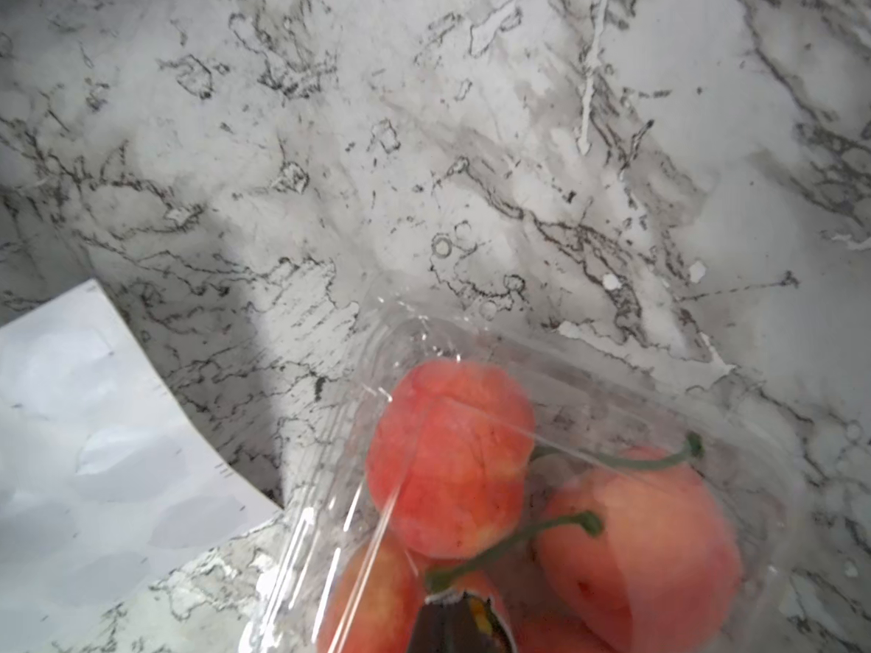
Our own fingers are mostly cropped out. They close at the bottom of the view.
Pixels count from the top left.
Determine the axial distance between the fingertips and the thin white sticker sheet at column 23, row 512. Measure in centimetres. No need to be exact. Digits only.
4

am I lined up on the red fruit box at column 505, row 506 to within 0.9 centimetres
No

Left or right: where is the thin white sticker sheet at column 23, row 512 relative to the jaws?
left

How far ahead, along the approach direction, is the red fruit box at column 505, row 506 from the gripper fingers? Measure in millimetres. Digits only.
16

